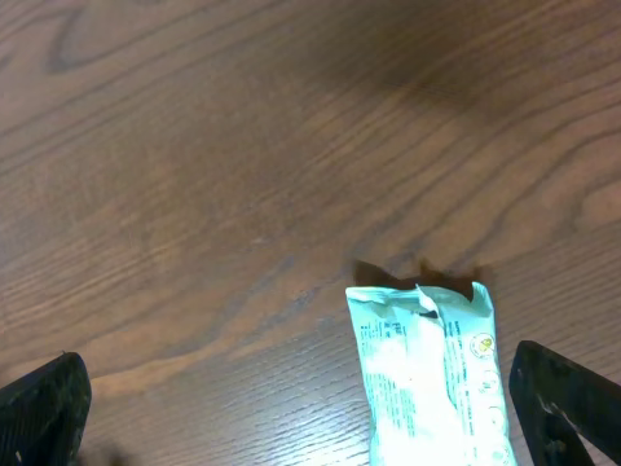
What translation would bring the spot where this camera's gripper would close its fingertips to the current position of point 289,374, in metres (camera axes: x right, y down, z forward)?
(-0.009, 0.055, 0.169)

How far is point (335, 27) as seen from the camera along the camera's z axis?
0.263 metres

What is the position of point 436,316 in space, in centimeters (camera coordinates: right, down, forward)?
(6.6, 4.4, 22.4)

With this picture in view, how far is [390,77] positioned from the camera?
0.255m

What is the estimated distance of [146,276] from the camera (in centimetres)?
28.9

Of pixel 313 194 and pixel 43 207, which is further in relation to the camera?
pixel 43 207

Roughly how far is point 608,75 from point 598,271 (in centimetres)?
10.4

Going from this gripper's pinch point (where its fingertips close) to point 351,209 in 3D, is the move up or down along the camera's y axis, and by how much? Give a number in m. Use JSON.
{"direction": "up", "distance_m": 0.049}

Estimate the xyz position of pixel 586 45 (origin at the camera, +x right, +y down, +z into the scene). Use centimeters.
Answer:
(14.9, -10.1, 23.2)

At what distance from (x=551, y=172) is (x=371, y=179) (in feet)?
0.319

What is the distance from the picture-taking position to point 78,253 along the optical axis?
0.990 ft

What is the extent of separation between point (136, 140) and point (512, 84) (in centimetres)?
24.5

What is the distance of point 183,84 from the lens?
0.286m

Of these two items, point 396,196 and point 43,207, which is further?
point 43,207

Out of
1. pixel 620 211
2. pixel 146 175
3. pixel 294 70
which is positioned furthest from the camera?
pixel 146 175

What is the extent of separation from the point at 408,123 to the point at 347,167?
0.144 feet

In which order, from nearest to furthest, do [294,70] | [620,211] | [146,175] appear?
[620,211] < [294,70] < [146,175]

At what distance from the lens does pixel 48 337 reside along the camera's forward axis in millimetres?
306

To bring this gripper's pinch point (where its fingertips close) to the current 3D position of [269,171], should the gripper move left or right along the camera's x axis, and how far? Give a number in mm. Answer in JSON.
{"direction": "left", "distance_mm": 22}

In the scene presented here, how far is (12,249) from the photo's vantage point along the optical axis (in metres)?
0.316

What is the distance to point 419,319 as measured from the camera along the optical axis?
0.734 feet

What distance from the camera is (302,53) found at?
0.879 ft

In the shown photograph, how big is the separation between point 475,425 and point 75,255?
0.931 ft

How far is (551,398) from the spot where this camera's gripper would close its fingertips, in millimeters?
52

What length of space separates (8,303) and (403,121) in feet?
1.056

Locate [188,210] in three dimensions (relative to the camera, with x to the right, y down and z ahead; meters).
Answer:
(-0.083, -0.015, 0.283)
